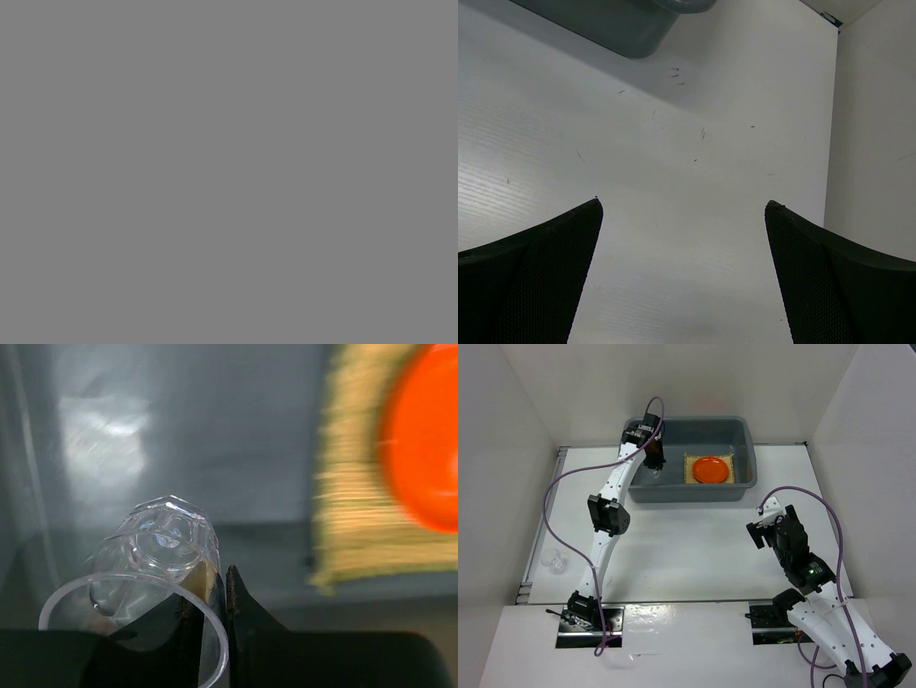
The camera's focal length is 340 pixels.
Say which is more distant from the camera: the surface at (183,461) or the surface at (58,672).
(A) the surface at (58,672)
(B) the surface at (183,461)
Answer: B
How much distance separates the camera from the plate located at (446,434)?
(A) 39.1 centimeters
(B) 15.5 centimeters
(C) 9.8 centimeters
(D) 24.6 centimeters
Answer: D
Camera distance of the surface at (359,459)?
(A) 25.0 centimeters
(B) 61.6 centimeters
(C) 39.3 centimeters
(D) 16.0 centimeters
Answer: A
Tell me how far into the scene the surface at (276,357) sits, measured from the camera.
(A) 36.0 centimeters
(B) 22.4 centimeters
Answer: B
